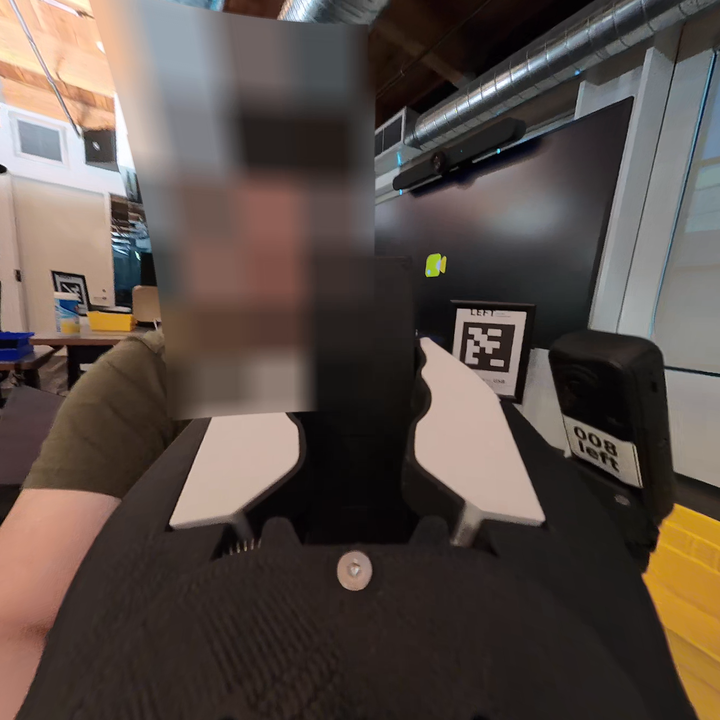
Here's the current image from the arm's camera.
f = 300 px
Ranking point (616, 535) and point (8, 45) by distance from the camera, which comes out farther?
point (8, 45)

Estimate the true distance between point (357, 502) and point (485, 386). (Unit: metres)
0.071

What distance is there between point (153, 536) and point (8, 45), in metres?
5.339

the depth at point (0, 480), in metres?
1.244

